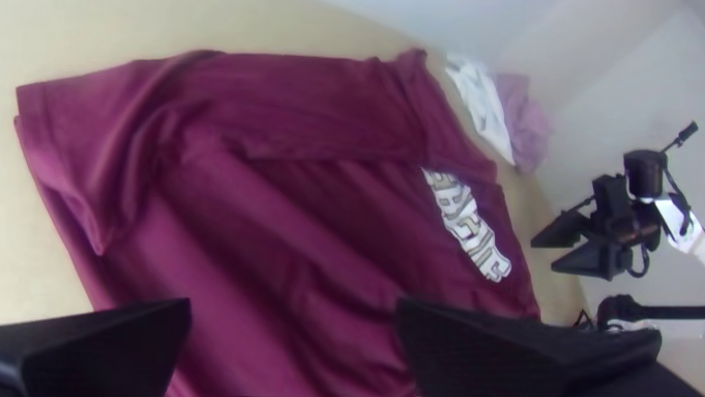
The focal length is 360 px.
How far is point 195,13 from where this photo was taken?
337mm

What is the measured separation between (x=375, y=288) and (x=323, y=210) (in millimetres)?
77

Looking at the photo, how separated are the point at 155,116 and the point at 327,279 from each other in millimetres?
171

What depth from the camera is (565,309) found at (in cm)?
57.8

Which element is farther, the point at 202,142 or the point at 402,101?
the point at 402,101

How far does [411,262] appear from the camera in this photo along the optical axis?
334 mm

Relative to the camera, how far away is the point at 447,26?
0.893m

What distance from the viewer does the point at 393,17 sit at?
0.793m

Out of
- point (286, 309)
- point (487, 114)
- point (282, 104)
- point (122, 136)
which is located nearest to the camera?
point (122, 136)

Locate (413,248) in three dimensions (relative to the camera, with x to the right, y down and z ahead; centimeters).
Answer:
(6.0, 4.8, 34.5)

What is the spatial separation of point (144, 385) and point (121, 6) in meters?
0.375

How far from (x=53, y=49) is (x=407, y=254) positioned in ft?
1.239

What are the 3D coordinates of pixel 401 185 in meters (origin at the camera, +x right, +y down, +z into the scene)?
(0.052, -0.014, 0.378)

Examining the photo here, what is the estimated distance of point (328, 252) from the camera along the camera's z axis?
272 millimetres

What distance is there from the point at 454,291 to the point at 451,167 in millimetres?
173

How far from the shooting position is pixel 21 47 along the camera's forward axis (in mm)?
183

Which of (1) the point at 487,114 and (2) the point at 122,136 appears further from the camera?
(1) the point at 487,114

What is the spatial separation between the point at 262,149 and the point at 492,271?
31.1 cm

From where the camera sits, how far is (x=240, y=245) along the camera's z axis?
9.19 inches

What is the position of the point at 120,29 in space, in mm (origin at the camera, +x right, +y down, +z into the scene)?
(-212, -168, 261)

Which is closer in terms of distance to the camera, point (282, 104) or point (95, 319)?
point (95, 319)

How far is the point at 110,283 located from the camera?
15.8cm

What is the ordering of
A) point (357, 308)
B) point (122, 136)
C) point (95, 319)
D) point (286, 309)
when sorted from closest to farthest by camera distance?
point (95, 319)
point (122, 136)
point (286, 309)
point (357, 308)
